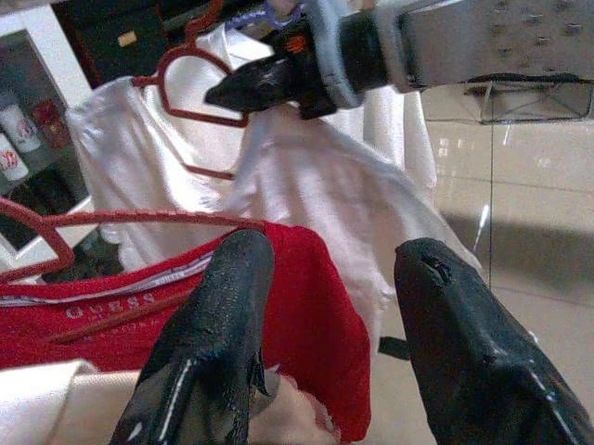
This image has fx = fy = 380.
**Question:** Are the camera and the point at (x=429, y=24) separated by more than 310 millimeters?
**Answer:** No

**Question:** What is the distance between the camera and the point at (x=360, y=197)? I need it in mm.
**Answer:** 312 millimeters

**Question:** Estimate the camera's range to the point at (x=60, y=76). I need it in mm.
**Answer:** 698 millimeters

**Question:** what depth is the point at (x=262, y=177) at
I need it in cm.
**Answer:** 30.5 centimeters

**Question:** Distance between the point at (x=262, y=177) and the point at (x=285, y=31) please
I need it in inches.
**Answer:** 4.4 inches

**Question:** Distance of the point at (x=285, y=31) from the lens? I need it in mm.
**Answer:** 237 millimeters

